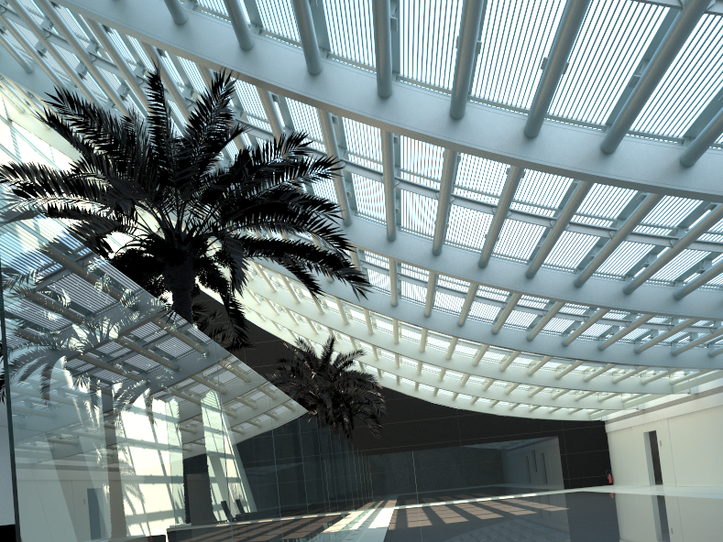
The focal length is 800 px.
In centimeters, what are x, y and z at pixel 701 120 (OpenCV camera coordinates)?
(397, -170, 1007)

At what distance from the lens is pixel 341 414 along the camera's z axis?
37.2 meters

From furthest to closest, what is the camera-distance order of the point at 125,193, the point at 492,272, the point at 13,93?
the point at 13,93 → the point at 492,272 → the point at 125,193

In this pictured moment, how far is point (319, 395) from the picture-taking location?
94.0 ft

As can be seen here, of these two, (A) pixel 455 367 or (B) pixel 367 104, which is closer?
(B) pixel 367 104

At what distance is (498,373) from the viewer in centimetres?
2793

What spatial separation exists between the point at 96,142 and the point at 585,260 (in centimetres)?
938

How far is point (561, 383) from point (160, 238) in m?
20.2

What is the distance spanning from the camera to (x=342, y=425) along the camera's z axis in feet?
127

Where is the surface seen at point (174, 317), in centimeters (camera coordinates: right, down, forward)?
(-139, 34, 595)

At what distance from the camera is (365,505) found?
29.8 meters

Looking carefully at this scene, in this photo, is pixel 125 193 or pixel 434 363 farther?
pixel 434 363

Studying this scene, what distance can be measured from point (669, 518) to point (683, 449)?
14918 mm

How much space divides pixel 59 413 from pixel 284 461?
23.3 feet

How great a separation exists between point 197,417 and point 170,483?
1029 millimetres

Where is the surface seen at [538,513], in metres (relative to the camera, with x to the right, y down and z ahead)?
(4.97, 6.70, 21.70)

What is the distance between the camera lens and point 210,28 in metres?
11.2

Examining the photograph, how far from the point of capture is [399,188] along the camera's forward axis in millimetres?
13836

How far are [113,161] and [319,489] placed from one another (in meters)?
7.36

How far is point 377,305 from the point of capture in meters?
22.6

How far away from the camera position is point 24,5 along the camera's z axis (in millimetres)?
14130

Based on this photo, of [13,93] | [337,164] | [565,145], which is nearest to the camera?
[565,145]

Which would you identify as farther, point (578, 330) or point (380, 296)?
point (380, 296)
